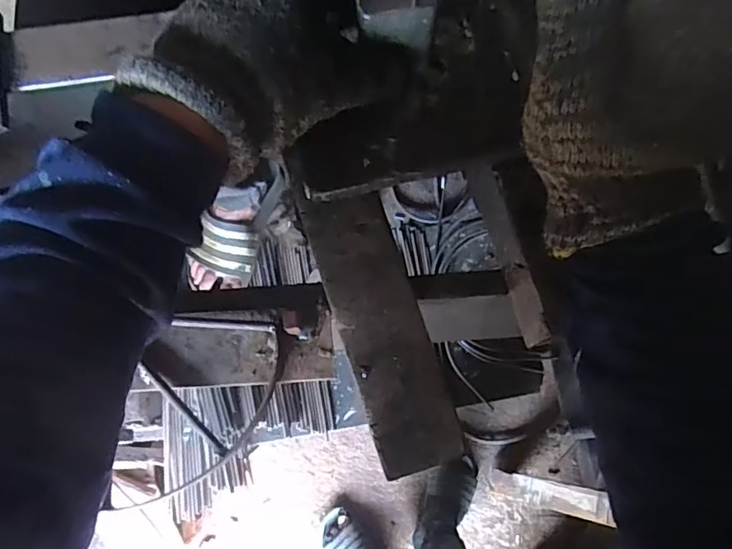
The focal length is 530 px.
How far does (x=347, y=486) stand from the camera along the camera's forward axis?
120.9 cm

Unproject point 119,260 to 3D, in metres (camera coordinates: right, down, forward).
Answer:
(-0.111, -0.006, 0.241)

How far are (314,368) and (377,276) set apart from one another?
0.075m

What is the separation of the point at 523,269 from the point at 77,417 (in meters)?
0.249

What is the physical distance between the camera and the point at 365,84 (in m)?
0.305

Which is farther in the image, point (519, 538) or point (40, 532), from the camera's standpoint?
point (519, 538)

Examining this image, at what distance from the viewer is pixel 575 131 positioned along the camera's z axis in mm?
225

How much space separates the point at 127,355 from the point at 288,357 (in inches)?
4.22

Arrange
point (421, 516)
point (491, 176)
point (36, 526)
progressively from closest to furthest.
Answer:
point (36, 526) < point (491, 176) < point (421, 516)

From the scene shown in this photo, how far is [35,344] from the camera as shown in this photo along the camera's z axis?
0.215 metres

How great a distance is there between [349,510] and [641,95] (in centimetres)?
117.5

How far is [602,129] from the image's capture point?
21.8cm

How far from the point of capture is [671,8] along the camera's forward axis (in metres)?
0.197

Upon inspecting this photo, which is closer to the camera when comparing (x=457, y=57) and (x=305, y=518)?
(x=457, y=57)

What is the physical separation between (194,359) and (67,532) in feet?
0.427

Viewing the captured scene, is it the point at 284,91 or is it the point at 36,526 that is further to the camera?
the point at 284,91

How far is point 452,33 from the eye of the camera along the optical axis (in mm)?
347

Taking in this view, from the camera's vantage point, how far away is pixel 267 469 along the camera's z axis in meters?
1.219

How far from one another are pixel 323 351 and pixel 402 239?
62.6 centimetres

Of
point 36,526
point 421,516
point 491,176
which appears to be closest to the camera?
point 36,526

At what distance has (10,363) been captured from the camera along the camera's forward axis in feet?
0.681

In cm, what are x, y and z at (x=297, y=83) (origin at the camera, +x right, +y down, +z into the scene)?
(-3.4, -9.2, 27.1)

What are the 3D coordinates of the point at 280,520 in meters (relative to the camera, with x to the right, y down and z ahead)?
(-0.201, 0.578, 1.194)
